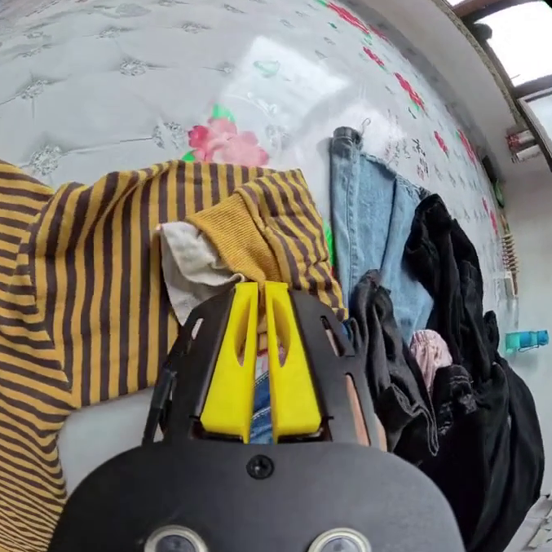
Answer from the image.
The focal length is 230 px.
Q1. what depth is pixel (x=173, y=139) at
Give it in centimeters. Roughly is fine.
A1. 18 centimeters

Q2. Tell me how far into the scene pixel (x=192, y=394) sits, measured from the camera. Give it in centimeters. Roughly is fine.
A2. 6 centimeters

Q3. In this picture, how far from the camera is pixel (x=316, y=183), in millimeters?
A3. 258 millimeters

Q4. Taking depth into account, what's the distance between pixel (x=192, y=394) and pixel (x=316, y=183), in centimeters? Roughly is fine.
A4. 25 centimeters

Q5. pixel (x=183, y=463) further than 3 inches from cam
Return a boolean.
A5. false

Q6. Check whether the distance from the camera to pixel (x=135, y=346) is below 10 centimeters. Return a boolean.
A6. false

